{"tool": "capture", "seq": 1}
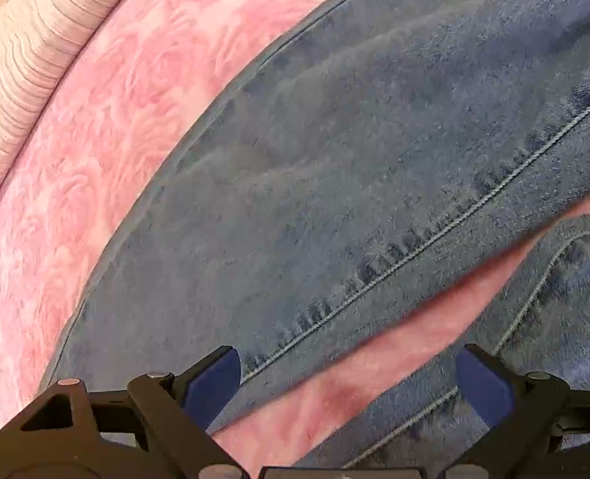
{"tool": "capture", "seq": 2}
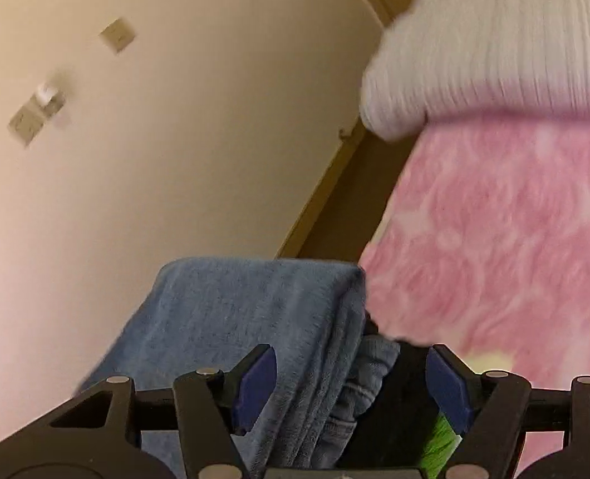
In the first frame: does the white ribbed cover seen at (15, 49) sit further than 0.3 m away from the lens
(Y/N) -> Y
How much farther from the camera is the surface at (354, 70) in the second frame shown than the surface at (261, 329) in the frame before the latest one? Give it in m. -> 1.42 m
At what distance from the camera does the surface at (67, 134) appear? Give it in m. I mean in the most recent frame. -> roughly 0.92 m
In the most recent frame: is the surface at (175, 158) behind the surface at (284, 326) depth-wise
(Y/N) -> Y
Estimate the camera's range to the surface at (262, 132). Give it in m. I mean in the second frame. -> roughly 1.36 m
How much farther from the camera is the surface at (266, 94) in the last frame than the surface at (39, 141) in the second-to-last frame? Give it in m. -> 0.75 m
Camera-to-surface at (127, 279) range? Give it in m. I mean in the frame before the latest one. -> roughly 0.33 m
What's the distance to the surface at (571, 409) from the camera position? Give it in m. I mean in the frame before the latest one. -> roughly 0.07 m
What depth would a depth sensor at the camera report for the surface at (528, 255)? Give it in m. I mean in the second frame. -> roughly 0.42 m
